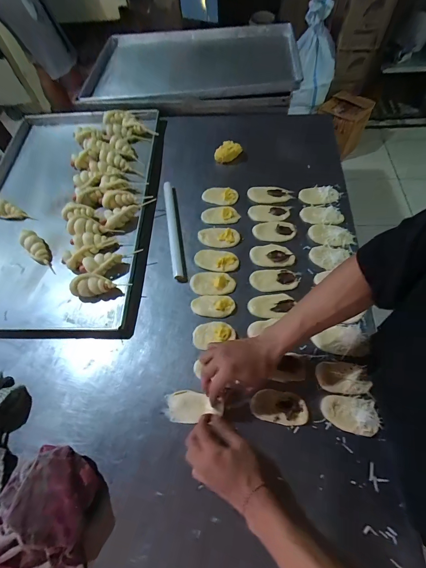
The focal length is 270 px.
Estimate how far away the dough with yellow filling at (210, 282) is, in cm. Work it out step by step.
Opposite edges: (189, 283), (235, 282)
Actual size ~ 10.2 cm
Size in the image = sqrt((235 - 189)**2 + (283 - 282)**2) = 46 px
Distance from the camera = focal length * actual size / size in the image = 270 * 10.2 / 46 = 59.9 cm
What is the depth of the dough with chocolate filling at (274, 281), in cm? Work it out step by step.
Opposite edges: (249, 281), (300, 279)
Actual size ~ 11.3 cm
Size in the image = sqrt((300 - 249)**2 + (281 - 279)**2) = 51 px
Distance from the camera = focal length * actual size / size in the image = 270 * 11.3 / 51 = 59.8 cm
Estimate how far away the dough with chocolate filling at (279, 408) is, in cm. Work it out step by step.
Opposite edges: (250, 402), (308, 414)
Actual size ~ 10.5 cm
Size in the image = sqrt((308 - 250)**2 + (414 - 402)**2) = 59 px
Distance from the camera = focal length * actual size / size in the image = 270 * 10.5 / 59 = 48.1 cm
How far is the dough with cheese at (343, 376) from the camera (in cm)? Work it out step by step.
Opposite edges: (316, 378), (369, 380)
Actual size ~ 9.6 cm
Size in the image = sqrt((369 - 316)**2 + (380 - 378)**2) = 53 px
Distance from the camera = focal length * actual size / size in the image = 270 * 9.6 / 53 = 48.9 cm
